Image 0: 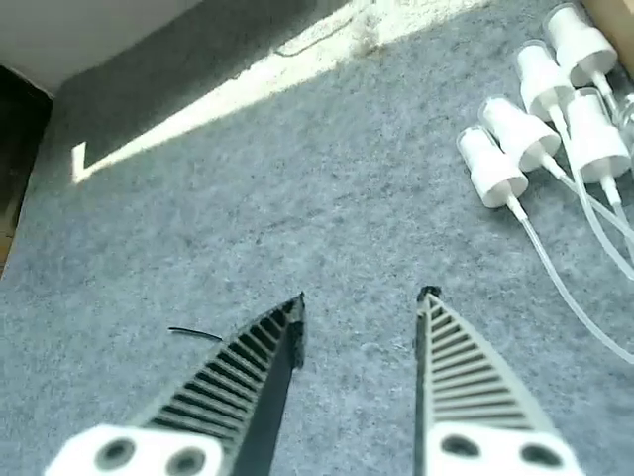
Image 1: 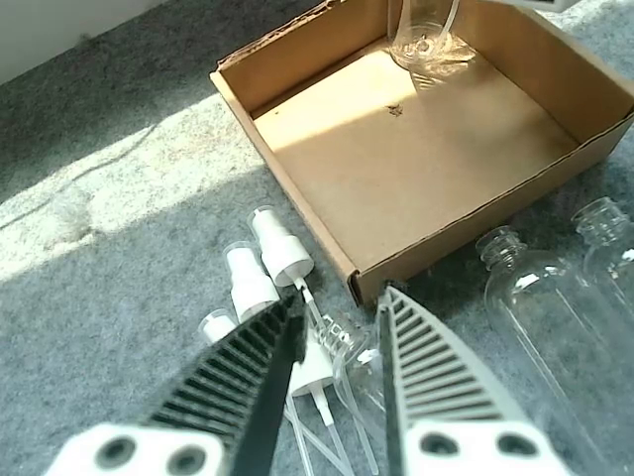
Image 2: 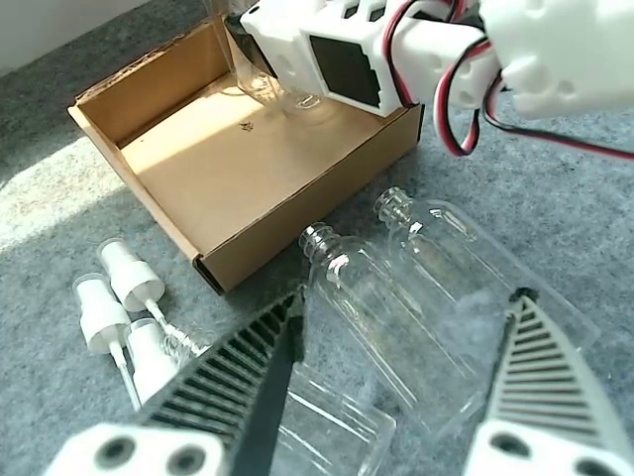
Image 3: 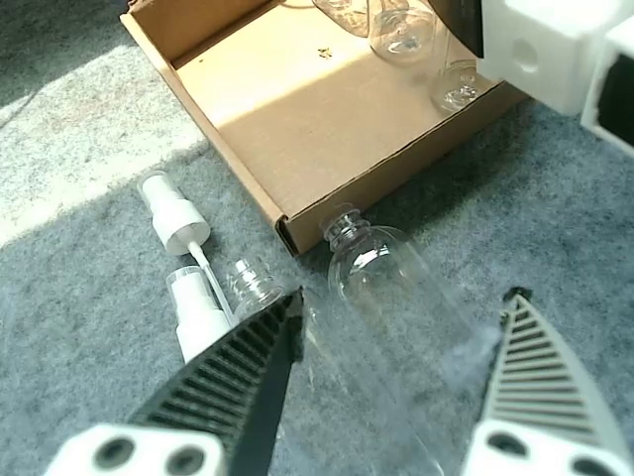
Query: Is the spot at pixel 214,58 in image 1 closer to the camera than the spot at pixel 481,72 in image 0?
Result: no
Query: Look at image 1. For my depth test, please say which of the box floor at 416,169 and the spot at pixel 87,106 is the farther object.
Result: the spot at pixel 87,106
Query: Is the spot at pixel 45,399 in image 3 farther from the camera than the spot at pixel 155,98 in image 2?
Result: no
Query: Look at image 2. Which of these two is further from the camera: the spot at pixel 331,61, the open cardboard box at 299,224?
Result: the open cardboard box at 299,224
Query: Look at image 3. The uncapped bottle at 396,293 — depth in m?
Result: 0.200m
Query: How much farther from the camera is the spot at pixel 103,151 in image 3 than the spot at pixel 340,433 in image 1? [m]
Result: 0.050m
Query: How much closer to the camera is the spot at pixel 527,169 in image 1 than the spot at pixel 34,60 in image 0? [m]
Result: 0.304m
